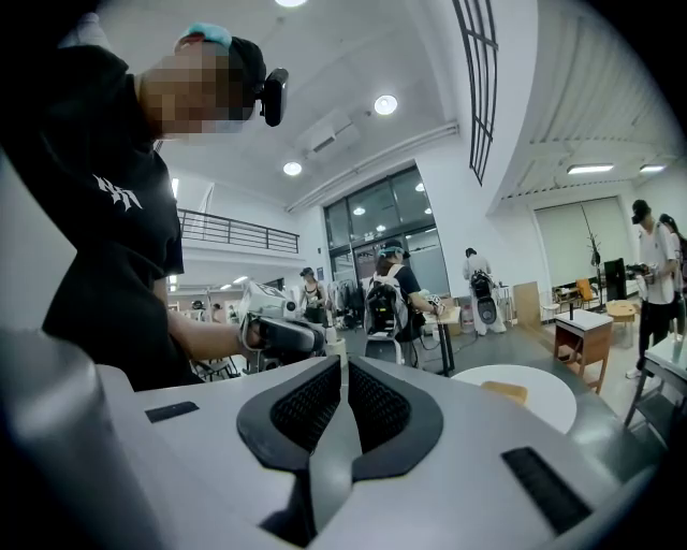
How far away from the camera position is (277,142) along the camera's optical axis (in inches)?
142.29

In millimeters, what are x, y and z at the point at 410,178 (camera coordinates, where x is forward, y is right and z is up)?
(4177, 1951, 2979)

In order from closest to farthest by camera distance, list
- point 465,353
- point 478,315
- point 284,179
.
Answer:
point 465,353
point 478,315
point 284,179

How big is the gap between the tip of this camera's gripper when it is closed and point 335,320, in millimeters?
5076

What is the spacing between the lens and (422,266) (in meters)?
4.064

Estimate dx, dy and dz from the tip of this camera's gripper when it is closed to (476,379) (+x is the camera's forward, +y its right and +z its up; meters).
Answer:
(0.404, 0.562, -0.371)

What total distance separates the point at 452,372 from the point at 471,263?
195.2 centimetres

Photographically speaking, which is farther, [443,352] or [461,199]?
[461,199]

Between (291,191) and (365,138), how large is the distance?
3.316 meters

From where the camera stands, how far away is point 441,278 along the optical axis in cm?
376.7

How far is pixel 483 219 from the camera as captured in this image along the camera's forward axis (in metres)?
2.978

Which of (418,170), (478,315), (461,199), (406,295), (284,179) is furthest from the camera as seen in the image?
(284,179)

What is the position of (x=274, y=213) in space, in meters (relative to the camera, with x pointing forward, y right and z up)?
(5.530, -2.616, 2.463)

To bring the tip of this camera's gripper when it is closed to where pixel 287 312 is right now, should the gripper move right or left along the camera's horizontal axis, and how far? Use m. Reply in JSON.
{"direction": "left", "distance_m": 0.103}

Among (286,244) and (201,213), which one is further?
(286,244)

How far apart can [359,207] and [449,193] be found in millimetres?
2816

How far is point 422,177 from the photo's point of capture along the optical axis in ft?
12.138

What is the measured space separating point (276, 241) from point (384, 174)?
4186 millimetres

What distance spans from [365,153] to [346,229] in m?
2.541

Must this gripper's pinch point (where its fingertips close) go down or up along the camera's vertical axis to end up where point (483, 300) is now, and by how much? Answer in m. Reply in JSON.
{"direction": "down", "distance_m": 0.300}

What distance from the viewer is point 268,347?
246mm

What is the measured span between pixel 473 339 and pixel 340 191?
5.393 metres

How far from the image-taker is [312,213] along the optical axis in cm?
590.9

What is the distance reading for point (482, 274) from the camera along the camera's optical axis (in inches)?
89.90

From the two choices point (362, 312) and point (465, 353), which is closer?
point (465, 353)

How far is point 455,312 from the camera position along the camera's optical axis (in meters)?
1.507

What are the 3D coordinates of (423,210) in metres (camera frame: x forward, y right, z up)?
(4.013, 2.163, 1.906)
